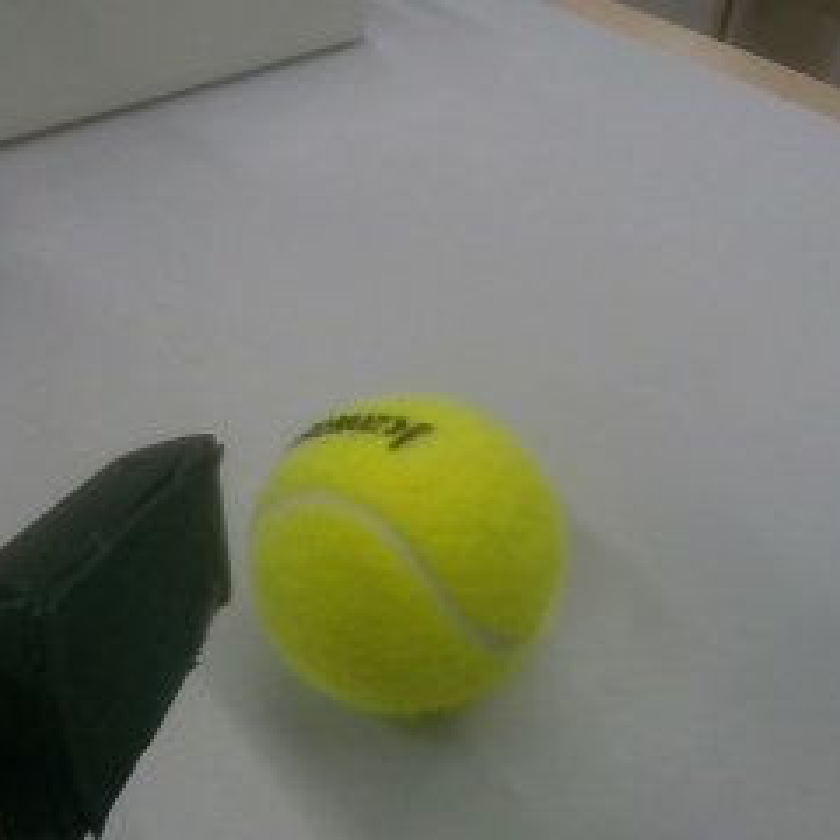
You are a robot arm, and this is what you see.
1. Check whether the tennis ball at (404,533) measures more than 4 centimetres from side to side. (yes/no)
Yes
